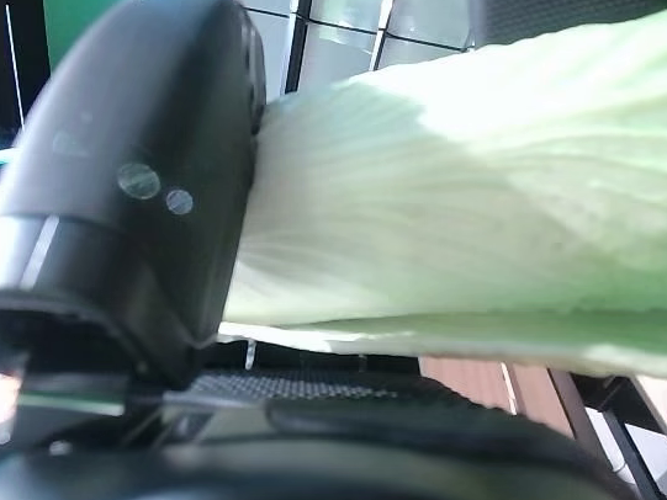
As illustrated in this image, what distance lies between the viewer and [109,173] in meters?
0.05

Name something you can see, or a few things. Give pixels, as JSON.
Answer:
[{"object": "pale leaf", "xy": [490, 213]}]

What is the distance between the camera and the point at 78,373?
0.05 metres

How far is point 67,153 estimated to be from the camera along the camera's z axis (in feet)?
0.16

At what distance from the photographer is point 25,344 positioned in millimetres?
47

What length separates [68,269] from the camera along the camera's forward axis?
0.04 m

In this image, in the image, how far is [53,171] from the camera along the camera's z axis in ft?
0.16

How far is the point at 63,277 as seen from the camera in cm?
4.2
